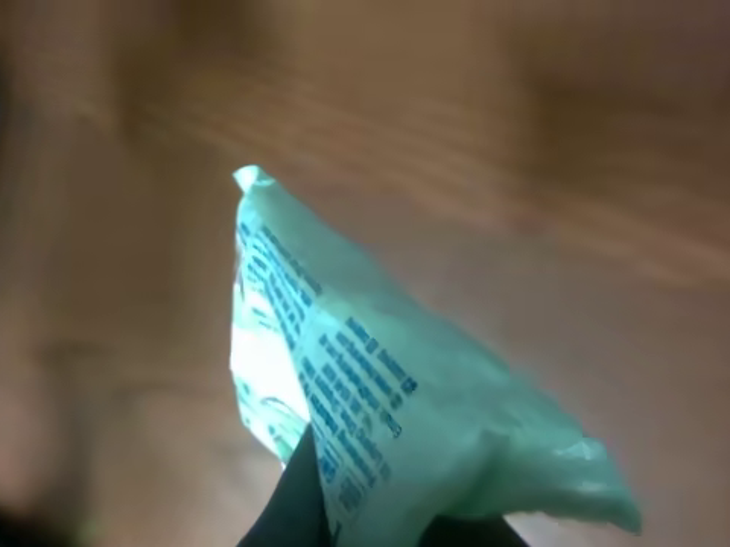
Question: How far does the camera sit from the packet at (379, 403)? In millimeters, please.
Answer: 70

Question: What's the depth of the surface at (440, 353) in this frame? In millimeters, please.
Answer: 75

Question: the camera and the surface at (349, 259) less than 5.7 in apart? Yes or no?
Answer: yes

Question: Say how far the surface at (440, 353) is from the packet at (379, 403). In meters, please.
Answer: 0.012

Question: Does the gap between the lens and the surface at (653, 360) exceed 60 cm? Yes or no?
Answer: no

